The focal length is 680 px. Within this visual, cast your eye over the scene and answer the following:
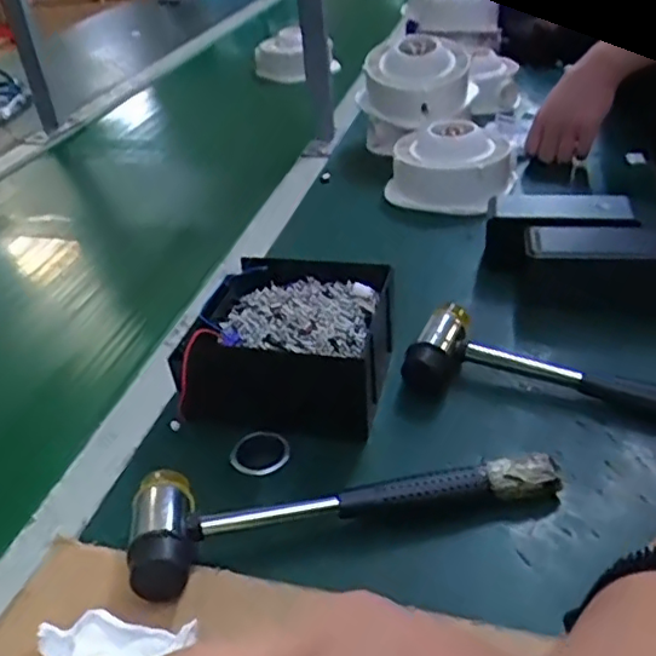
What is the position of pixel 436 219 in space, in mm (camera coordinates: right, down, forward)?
(118, -118, 743)

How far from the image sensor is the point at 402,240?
0.721 m

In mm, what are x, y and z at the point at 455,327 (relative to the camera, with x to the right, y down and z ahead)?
(97, 0, 517)

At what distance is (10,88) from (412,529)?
3.828 feet

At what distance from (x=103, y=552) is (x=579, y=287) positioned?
0.421 metres

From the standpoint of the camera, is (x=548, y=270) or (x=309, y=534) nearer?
(x=309, y=534)

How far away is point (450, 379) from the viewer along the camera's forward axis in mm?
508

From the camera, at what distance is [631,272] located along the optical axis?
21.64 inches

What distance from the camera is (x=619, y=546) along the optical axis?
0.387 meters

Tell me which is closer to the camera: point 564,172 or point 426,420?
point 426,420

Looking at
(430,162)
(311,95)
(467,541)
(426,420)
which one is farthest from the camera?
(311,95)

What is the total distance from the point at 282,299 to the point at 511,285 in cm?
23.2

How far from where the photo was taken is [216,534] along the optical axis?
39.1 cm

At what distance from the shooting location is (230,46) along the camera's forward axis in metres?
1.989

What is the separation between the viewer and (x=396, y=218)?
0.767 meters

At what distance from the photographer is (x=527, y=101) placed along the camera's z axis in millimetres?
1027

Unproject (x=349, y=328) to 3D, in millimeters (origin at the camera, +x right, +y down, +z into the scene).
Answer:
(15, 0, 477)

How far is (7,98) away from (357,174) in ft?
2.420

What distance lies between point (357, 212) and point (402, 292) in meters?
0.150

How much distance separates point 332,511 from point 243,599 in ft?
0.225

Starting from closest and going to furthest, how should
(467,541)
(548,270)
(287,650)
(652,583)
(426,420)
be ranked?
(287,650) < (652,583) < (467,541) < (426,420) < (548,270)

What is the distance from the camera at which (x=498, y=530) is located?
396 mm

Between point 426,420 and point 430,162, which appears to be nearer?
point 426,420
